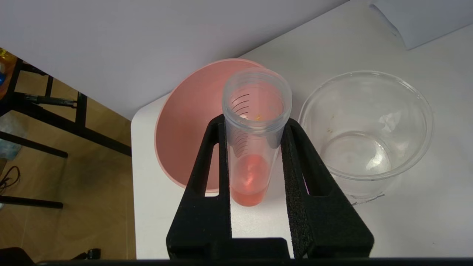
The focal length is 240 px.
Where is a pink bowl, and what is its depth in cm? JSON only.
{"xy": [193, 104], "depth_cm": 30.2}
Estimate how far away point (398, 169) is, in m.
0.142
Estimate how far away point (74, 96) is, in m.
1.772
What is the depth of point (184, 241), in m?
0.066
